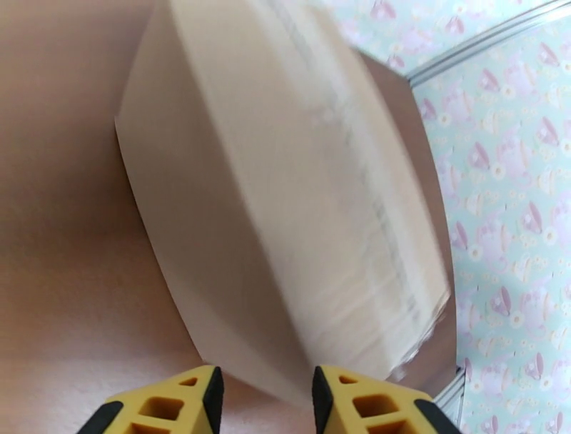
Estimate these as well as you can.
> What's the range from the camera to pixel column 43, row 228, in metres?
0.192
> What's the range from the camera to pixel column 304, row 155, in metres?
0.120
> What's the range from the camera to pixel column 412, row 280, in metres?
0.145
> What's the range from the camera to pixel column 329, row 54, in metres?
0.148
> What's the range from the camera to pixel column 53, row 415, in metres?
0.156
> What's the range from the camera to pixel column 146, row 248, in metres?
0.239
